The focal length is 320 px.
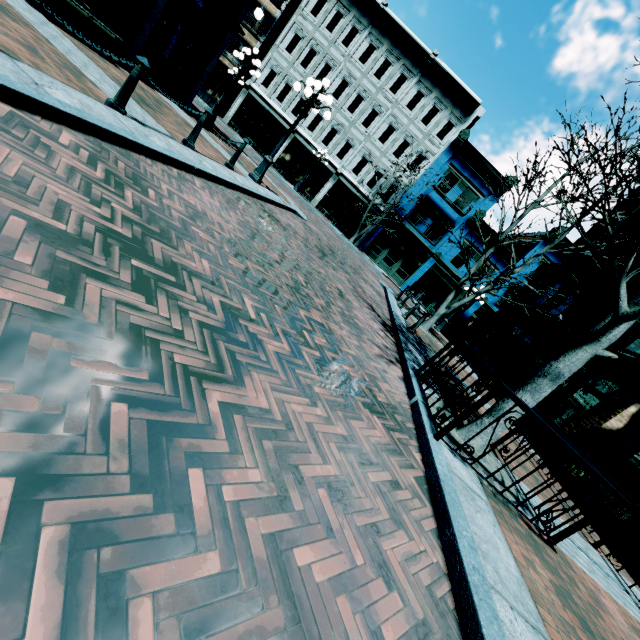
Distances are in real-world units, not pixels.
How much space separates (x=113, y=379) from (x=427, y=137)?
28.7 metres

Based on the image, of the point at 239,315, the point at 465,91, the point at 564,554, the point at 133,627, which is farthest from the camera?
the point at 465,91

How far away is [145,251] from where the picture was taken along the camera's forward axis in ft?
8.80

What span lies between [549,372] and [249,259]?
4.42 meters

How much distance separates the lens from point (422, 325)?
14.3 metres

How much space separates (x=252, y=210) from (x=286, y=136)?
431 cm

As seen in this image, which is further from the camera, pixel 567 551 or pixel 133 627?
pixel 567 551

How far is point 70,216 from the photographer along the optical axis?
231 centimetres

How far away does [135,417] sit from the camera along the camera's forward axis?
150cm

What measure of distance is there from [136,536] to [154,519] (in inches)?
3.4

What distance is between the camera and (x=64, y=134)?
128 inches

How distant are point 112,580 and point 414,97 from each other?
3038cm

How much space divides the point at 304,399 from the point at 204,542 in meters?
1.46

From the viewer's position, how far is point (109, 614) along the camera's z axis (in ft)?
3.18

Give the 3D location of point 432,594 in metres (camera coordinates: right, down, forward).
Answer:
(0.72, 1.75, 2.04)

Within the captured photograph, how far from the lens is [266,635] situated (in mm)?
1220

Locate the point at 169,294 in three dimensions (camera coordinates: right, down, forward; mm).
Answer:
(-1157, -196, 2461)

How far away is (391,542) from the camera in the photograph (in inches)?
83.9

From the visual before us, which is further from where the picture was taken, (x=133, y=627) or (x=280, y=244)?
(x=280, y=244)

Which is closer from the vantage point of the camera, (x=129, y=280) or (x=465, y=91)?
(x=129, y=280)

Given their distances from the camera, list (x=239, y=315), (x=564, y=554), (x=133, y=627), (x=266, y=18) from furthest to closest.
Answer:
(x=266, y=18) → (x=564, y=554) → (x=239, y=315) → (x=133, y=627)

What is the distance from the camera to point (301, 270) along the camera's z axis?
20.7 feet

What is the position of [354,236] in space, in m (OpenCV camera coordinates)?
(2.72, -6.58, 25.22)
